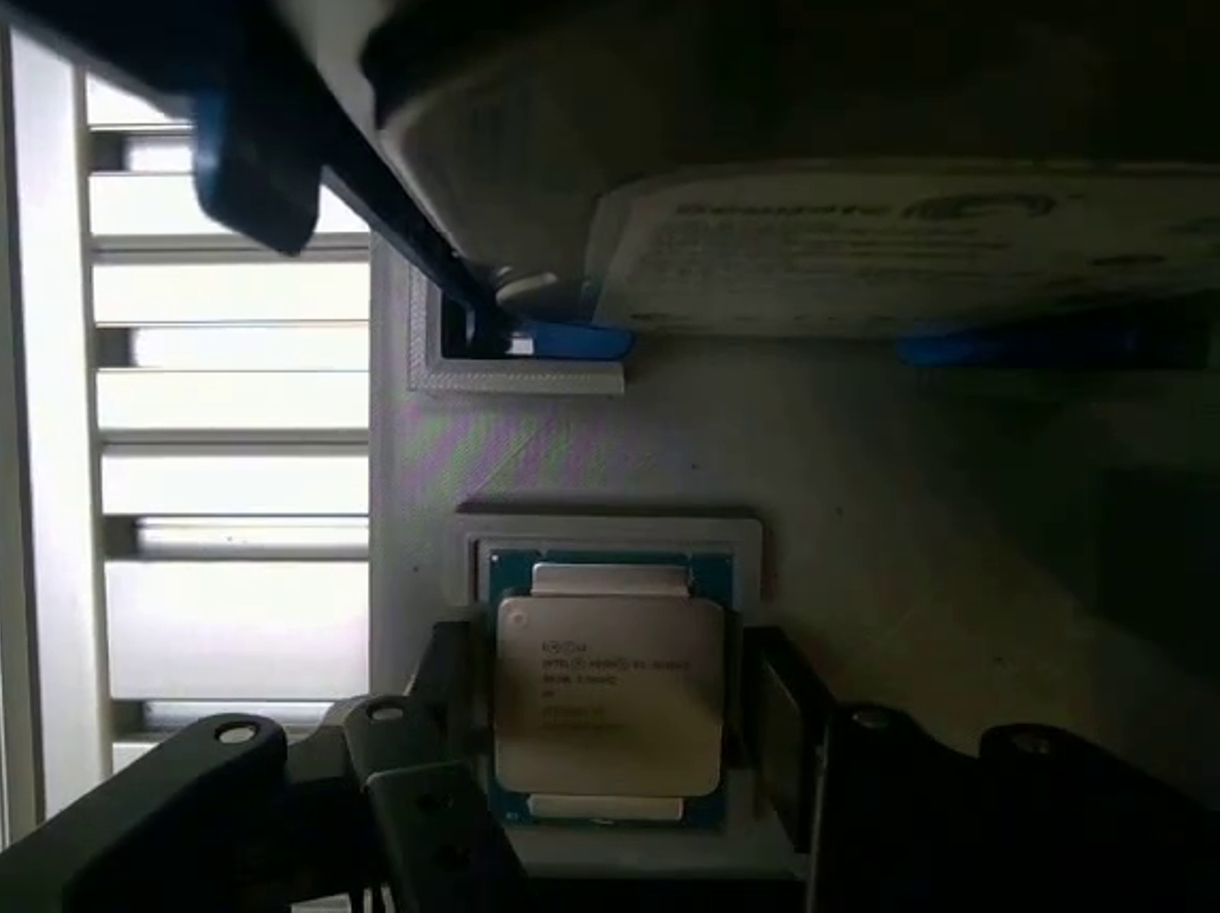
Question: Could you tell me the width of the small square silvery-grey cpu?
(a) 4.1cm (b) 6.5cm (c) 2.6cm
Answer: (a) 4.1cm

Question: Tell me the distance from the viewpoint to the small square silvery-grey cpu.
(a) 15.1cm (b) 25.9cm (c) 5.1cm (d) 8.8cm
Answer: (a) 15.1cm

